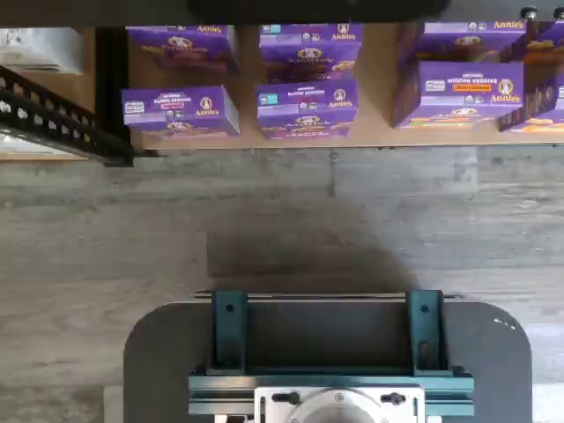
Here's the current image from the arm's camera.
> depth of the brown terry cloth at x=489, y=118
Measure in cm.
This image doesn't seem to have a brown terry cloth in it.
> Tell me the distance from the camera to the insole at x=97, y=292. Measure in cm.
No insole in view, so I can't say.
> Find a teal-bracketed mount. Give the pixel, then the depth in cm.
x=330, y=353, 66.3 cm
